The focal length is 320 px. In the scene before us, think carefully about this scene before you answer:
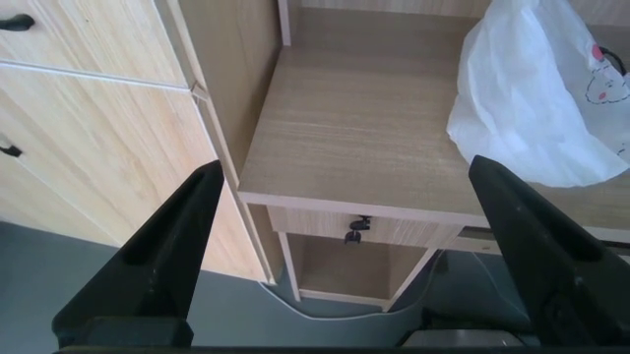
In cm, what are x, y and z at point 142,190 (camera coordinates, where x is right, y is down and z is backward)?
(-32.5, 1.2, -60.7)

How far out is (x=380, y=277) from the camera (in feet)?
3.083

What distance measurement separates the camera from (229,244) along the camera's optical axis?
29.93 inches

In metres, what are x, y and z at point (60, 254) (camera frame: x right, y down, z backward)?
(-0.900, 0.246, -1.138)

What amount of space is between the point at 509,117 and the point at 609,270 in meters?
0.369

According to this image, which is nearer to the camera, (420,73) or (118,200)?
(420,73)

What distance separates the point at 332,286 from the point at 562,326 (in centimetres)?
88.4

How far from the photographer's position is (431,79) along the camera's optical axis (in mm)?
546

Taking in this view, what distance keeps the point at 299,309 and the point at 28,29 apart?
911 millimetres

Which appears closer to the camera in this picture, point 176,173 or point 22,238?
point 176,173

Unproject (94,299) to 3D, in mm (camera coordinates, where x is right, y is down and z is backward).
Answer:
(-50, 26, -73)

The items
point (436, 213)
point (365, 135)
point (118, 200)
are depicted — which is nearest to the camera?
point (436, 213)

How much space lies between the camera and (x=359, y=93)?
52.3cm

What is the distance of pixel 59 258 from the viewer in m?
1.131

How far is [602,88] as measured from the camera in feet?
1.540

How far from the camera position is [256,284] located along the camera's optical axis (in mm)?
1059

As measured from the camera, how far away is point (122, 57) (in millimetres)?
346

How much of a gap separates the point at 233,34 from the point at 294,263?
510 millimetres

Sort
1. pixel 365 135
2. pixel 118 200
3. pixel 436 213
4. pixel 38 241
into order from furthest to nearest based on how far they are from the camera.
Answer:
1. pixel 38 241
2. pixel 118 200
3. pixel 365 135
4. pixel 436 213

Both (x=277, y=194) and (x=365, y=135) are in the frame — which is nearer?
(x=277, y=194)

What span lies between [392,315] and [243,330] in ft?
1.491

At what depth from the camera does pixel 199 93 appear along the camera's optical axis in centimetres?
37.6

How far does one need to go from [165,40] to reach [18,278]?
124.3cm
